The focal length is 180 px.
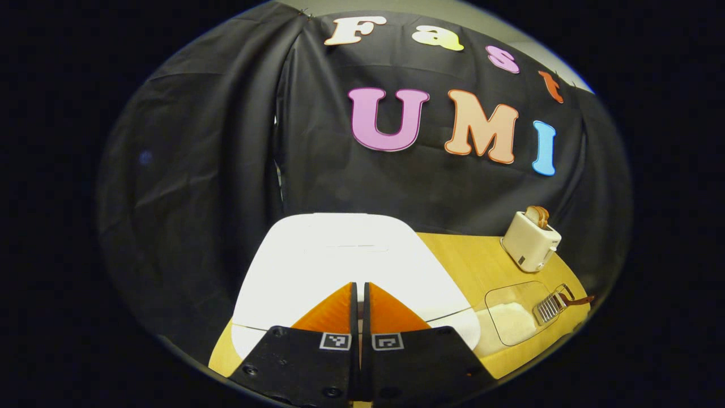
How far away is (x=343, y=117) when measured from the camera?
604 mm

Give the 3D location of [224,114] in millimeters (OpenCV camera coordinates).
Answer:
(-400, -307, 346)

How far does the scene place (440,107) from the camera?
502 mm

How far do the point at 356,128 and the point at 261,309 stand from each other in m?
0.659

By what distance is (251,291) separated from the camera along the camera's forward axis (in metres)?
0.145

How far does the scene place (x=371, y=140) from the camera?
0.618m

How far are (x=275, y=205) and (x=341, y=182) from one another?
0.297m

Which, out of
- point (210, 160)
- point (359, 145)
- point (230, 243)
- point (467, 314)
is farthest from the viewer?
point (359, 145)

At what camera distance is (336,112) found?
59.8 cm

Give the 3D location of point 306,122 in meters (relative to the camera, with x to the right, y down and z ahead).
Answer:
(-0.206, -0.367, 0.598)

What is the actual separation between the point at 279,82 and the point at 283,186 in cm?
50.9

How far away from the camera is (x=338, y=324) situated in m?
0.083

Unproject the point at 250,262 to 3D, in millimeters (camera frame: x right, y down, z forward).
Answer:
(-438, 251, 593)

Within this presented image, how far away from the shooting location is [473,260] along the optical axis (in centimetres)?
44.9

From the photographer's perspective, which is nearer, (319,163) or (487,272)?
(487,272)

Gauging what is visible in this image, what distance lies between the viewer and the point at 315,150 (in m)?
0.640

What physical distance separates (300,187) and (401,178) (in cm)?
39.9

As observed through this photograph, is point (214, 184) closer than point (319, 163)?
Yes

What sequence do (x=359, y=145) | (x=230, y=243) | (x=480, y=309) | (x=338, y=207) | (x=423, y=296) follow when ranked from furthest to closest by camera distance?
(x=338, y=207)
(x=359, y=145)
(x=230, y=243)
(x=480, y=309)
(x=423, y=296)

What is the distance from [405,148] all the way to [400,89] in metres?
0.261

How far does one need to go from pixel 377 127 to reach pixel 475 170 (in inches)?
16.29

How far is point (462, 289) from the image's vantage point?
0.341m

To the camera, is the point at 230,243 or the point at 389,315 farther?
the point at 230,243
